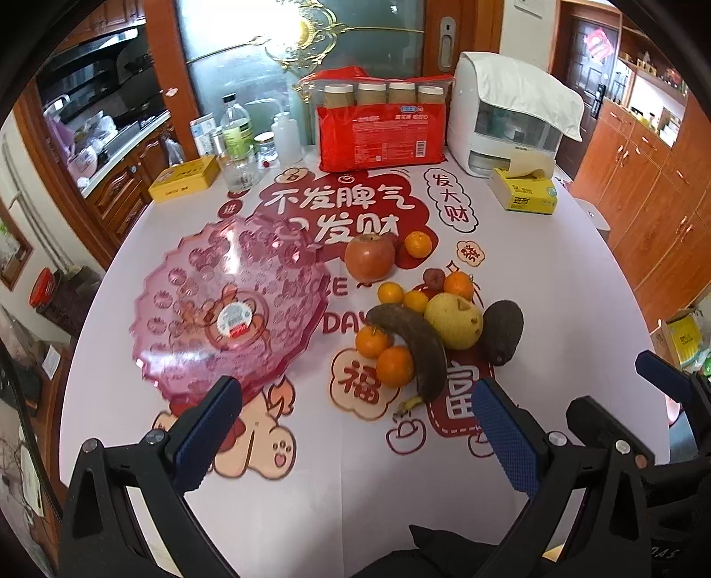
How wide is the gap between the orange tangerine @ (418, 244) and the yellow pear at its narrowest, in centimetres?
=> 10 centimeters
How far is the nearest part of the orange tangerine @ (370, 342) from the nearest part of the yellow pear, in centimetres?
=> 4 centimeters
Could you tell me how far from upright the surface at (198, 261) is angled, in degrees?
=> 47 degrees
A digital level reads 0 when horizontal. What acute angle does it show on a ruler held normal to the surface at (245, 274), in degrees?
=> 54 degrees
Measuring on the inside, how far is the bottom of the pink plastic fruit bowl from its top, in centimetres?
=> 7 centimeters
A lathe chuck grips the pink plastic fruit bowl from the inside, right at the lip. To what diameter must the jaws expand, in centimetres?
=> 26 centimeters
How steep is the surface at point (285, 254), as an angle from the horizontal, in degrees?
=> 47 degrees
